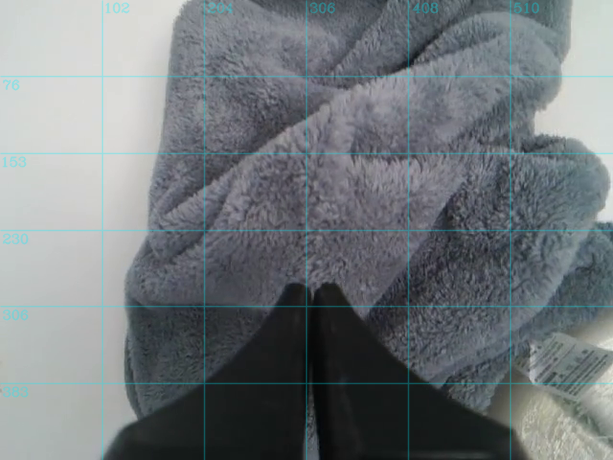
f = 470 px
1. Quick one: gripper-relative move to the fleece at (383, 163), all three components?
Using the gripper's own axes, the move from the fingertips to the fleece at (383, 163) is 0.02 meters right, 0.03 meters up and 0.05 meters forward.
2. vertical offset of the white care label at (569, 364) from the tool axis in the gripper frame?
To line the gripper up with the white care label at (569, 364) in its own frame, it must move 0.06 meters down.
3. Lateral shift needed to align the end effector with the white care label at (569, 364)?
To be in line with the white care label at (569, 364), the fingertips should slide 0.11 meters right.
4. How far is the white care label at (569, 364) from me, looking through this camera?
The distance from the camera to the white care label at (569, 364) is 0.20 meters.
